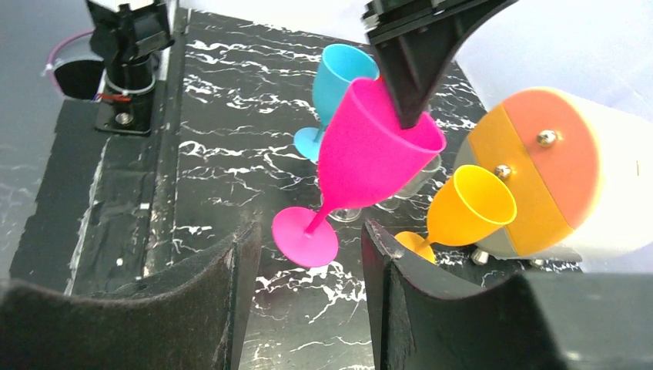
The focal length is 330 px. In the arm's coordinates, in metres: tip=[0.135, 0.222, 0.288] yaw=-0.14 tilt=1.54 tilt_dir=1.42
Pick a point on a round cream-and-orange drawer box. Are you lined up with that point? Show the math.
Round cream-and-orange drawer box: pixel (565, 146)
Where the gripper would land if lowered vertically: (238, 357)
Gap right in the image ≈ 0.336 m
Gap up in the image ≈ 0.204 m
Image right, in the arm's axes = (cos(yaw), sin(yaw)) = (cos(-0.14), sin(-0.14)) = (0.990, -0.140)
Image up, in the arm's axes = (-sin(yaw), cos(yaw)) = (0.140, 0.990)
Move = gap right * image right + gap up * image up = 0.336 * (0.990, -0.140) + 0.204 * (0.140, 0.990) = (0.361, 0.155) m
New position = tip + move = (0.135, 0.222) + (0.361, 0.155) = (0.496, 0.377) m
Length of the move = sqrt(0.361^2 + 0.155^2) = 0.393 m
Lined up (within 0.02 m)? 0.393 >= 0.02, so no
